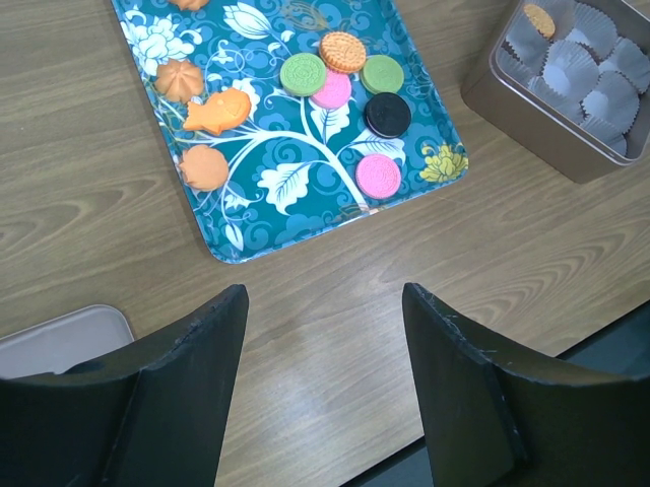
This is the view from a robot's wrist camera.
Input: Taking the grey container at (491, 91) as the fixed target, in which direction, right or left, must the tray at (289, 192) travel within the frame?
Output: Right.
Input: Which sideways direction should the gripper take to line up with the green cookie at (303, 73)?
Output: Left.
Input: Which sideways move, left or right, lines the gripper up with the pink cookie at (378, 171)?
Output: Right.
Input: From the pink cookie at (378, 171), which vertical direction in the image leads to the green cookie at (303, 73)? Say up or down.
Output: Up.
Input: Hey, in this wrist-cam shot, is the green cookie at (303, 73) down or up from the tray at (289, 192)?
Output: Up.
